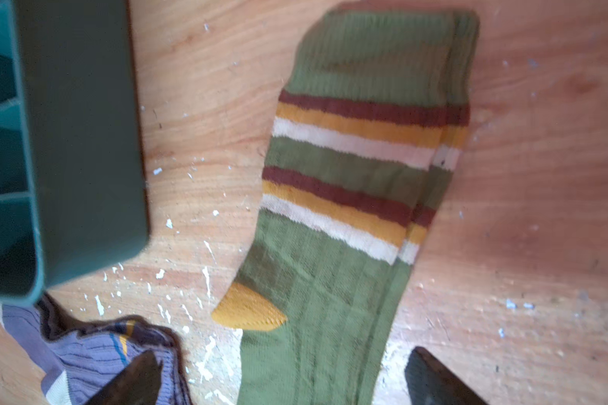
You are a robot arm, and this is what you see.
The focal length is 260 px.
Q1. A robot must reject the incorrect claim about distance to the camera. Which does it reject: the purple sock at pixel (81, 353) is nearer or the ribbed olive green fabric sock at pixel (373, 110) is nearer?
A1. the purple sock is nearer

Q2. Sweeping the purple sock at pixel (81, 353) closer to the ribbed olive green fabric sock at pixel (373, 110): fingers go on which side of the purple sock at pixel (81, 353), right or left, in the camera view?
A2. left

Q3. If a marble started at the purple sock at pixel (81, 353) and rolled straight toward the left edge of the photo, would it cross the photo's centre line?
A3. no

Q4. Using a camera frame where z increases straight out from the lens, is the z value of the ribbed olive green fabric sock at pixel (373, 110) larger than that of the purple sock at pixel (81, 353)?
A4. no

